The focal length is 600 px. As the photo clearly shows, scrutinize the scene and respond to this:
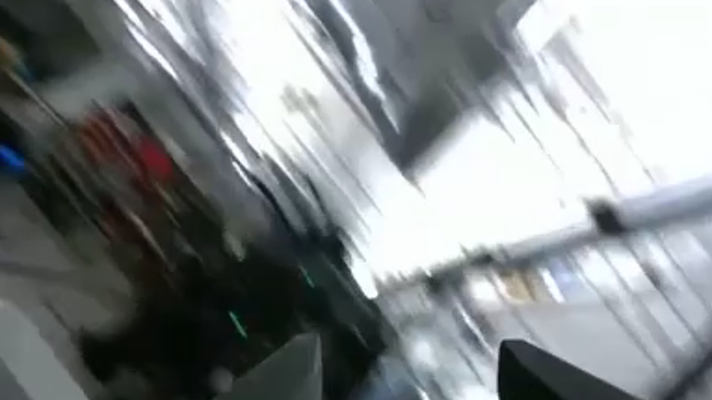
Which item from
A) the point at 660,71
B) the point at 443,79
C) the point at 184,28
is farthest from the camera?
the point at 184,28

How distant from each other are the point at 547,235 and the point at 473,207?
439 millimetres

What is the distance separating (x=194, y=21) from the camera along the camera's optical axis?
365.9 centimetres

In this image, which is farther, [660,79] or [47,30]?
[47,30]

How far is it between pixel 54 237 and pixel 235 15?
1.794 metres

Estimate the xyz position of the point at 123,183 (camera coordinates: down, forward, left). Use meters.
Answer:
(-0.103, 3.869, 1.486)

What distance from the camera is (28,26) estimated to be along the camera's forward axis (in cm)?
376.5

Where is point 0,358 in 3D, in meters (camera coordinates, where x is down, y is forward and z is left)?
(0.139, 0.518, 0.314)

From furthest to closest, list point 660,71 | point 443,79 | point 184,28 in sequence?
point 184,28 → point 443,79 → point 660,71

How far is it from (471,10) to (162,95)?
2194 millimetres

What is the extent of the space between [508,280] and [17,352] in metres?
3.070

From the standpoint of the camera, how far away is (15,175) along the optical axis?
3.742m

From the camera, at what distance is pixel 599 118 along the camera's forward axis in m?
2.420

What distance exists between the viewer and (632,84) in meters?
2.219

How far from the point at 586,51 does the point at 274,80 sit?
1904 millimetres

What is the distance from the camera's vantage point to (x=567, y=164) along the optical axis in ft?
8.754

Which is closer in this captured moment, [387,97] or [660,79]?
[660,79]

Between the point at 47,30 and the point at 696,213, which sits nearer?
the point at 696,213

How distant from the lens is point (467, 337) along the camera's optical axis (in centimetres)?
369.6

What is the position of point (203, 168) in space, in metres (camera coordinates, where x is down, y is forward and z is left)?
(-0.201, 3.975, 0.997)

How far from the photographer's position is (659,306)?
9.001ft

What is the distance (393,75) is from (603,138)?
1118 millimetres

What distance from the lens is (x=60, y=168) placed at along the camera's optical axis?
12.455 ft
